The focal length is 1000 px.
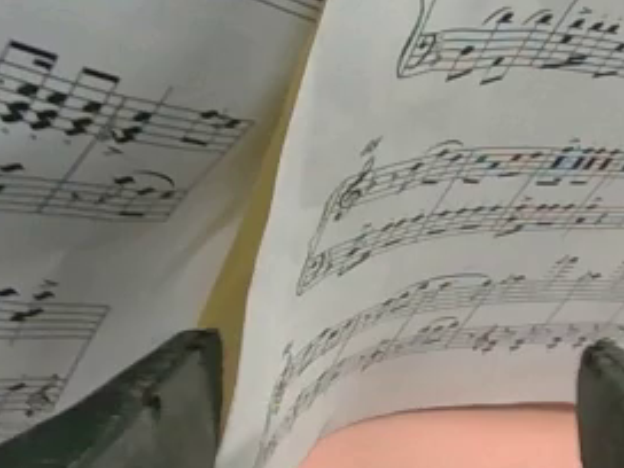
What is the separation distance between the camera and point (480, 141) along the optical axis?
15.7cm

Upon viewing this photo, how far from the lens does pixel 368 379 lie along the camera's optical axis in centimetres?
21.2

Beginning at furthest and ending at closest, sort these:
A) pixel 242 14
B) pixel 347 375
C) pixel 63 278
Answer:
pixel 347 375 > pixel 63 278 > pixel 242 14

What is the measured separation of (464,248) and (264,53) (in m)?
0.077

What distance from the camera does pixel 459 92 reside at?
14.4 centimetres

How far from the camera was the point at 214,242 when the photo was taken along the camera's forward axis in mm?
150

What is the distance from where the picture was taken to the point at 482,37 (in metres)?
0.137

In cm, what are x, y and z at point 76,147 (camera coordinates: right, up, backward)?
(-2.8, 1.0, -12.4)

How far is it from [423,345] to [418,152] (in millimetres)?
74

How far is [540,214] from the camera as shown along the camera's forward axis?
19.0cm

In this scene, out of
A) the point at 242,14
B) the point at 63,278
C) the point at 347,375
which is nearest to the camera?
the point at 242,14

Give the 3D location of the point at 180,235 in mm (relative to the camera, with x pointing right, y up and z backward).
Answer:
(-19, 0, -146)

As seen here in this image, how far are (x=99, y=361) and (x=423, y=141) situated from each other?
62 mm

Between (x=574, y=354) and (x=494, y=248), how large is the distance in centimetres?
7.0

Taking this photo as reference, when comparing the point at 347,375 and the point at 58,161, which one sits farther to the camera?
the point at 347,375

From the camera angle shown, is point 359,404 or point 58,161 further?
point 359,404

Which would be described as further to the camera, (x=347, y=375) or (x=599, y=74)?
(x=347, y=375)

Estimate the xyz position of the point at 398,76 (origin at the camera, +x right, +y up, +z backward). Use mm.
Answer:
(12, 21, -133)

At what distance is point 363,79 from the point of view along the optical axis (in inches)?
5.03

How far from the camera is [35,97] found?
115 mm

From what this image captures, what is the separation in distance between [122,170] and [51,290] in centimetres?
2.4

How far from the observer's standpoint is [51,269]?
0.141 metres

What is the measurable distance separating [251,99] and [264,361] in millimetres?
47
